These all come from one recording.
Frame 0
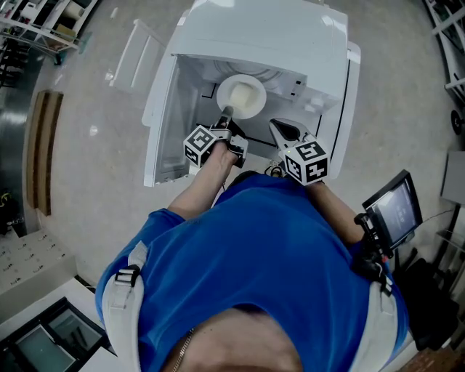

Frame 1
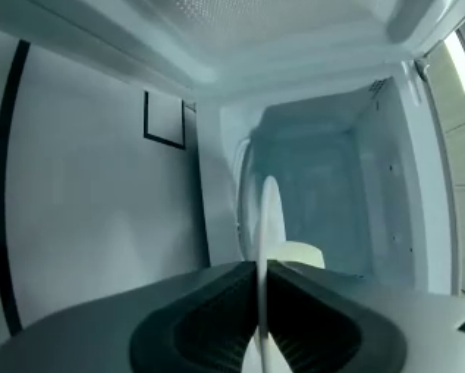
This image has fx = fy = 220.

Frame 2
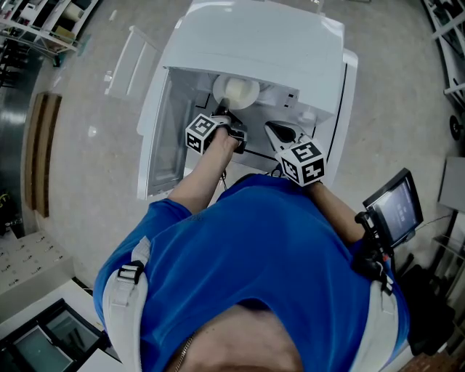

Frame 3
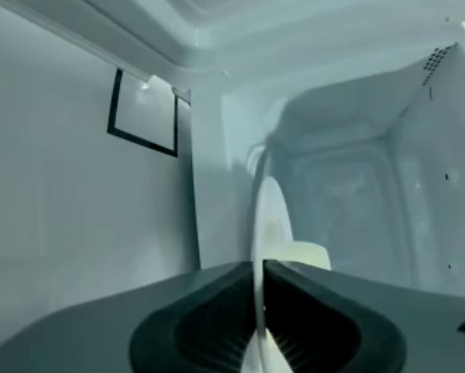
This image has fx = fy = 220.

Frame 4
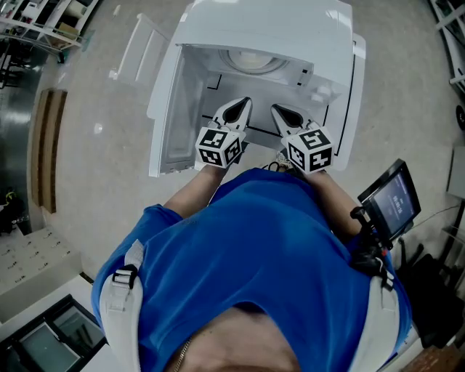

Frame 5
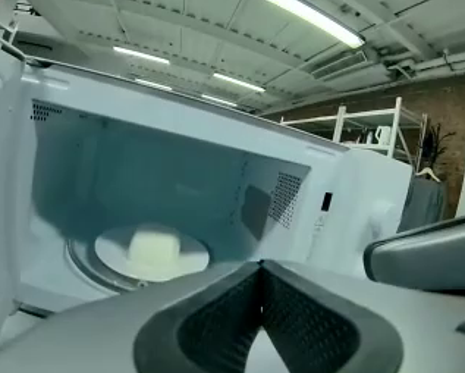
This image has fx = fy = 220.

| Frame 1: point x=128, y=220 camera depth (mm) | 157 |
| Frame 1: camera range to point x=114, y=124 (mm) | 153 |
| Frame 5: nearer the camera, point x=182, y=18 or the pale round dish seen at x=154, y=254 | pale round dish seen at x=154, y=254 |
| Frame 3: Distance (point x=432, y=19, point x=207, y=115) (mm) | 161 |
